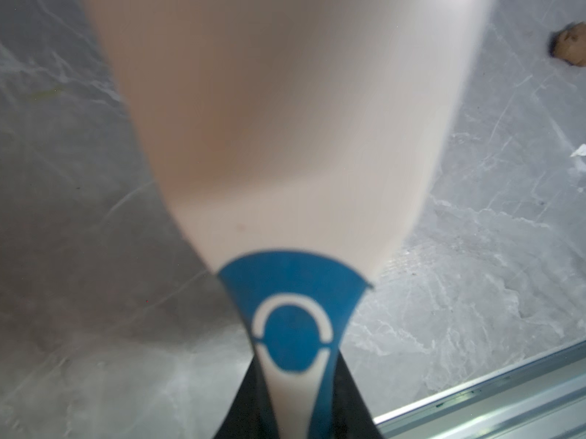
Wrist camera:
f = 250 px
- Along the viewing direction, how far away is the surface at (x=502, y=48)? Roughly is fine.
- 13 cm
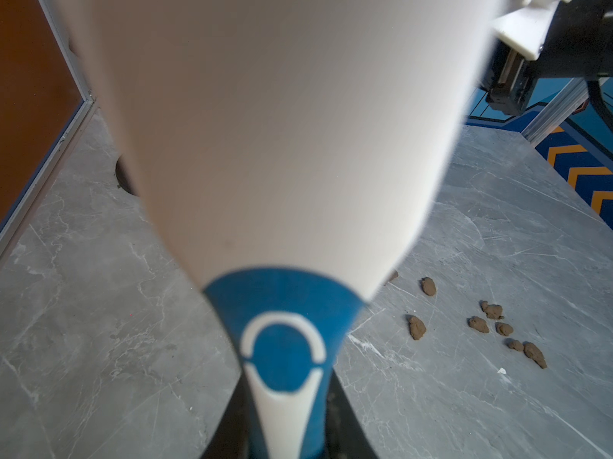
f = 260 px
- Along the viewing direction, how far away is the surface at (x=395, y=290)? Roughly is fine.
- 39 cm
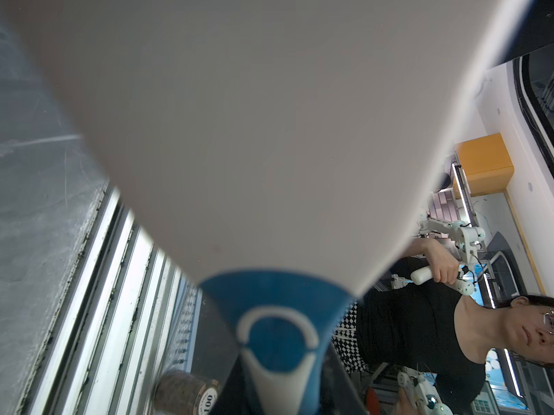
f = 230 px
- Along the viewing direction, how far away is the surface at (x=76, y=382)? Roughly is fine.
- 22 cm
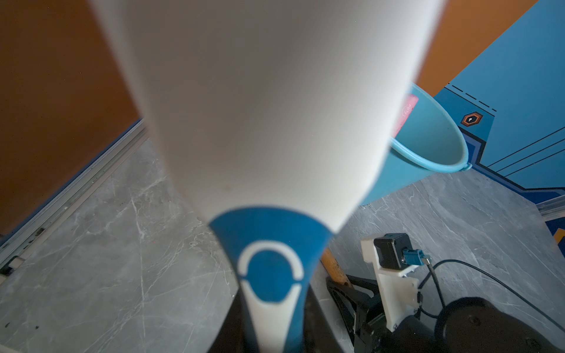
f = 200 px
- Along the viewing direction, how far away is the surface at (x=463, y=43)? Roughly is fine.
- 46 cm
